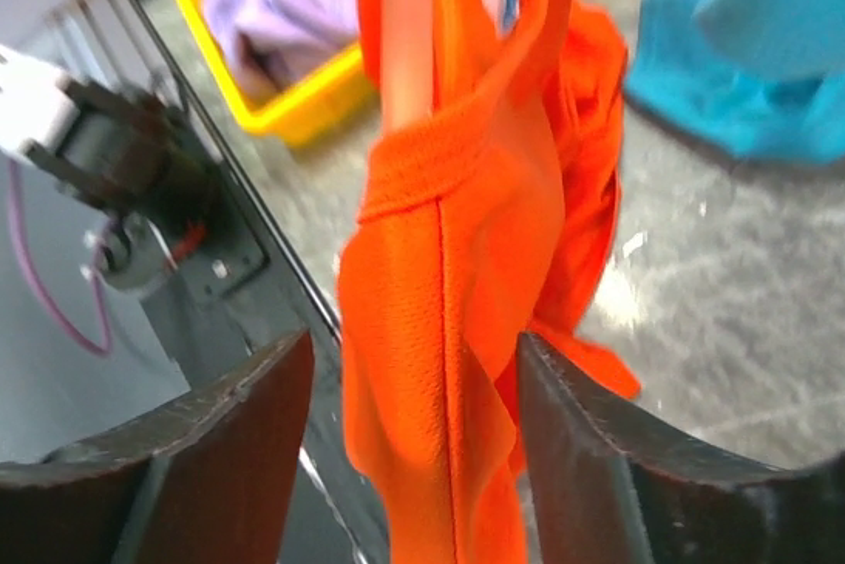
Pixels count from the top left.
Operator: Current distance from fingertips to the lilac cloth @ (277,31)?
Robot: 369 mm
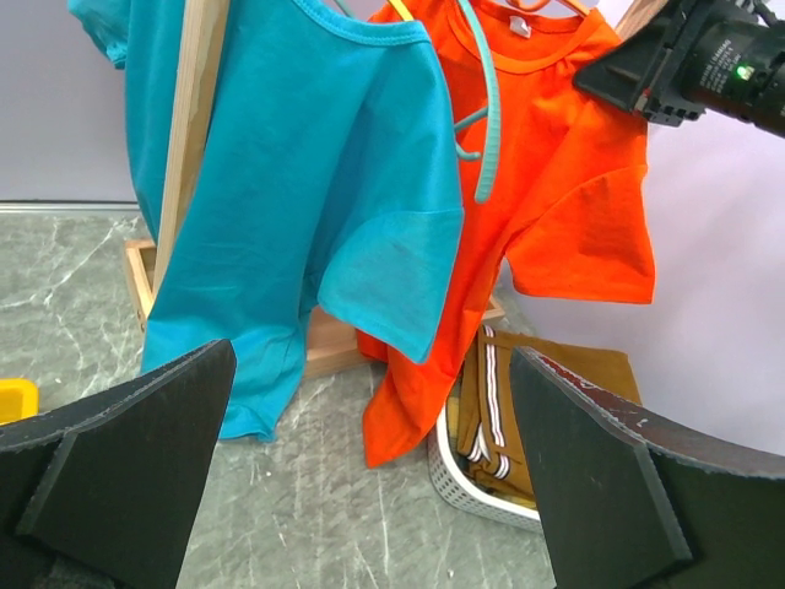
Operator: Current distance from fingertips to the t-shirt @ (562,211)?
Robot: 345 mm
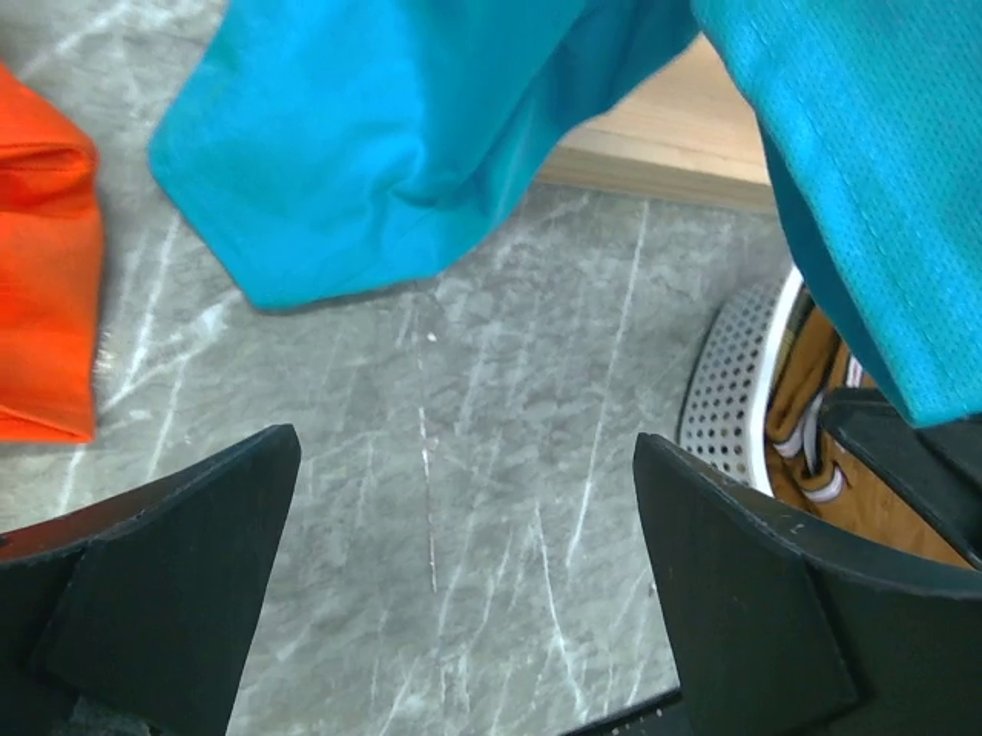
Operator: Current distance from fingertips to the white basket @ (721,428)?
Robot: 304 mm
